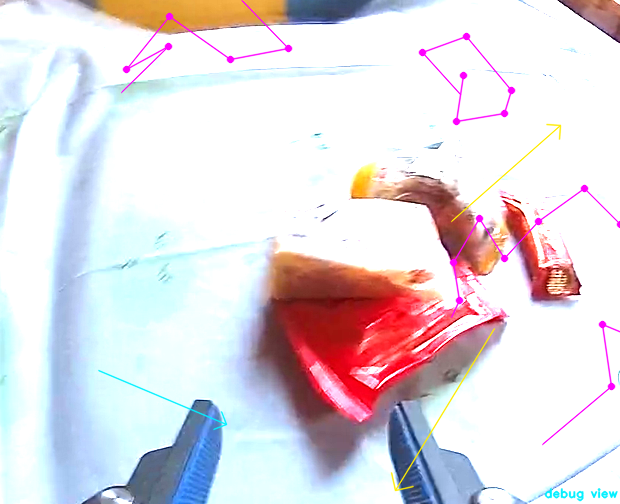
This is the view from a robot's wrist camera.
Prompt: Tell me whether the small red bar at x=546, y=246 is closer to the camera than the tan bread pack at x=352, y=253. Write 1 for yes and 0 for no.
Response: 0

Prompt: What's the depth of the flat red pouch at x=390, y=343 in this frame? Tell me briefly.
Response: 0.190 m from the camera.

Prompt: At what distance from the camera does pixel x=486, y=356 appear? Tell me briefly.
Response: I'd estimate 0.209 m.

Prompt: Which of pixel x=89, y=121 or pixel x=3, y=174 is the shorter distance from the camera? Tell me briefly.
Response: Pixel x=3, y=174 is in front.

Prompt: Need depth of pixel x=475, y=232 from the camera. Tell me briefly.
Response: It's roughly 0.238 m from the lens.

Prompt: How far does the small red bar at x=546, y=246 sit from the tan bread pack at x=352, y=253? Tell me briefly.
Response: The distance is about 0.131 m.

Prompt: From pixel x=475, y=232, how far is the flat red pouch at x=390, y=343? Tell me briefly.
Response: Around 0.089 m, point to point.

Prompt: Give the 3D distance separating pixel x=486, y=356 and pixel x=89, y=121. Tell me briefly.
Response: Close to 0.293 m.

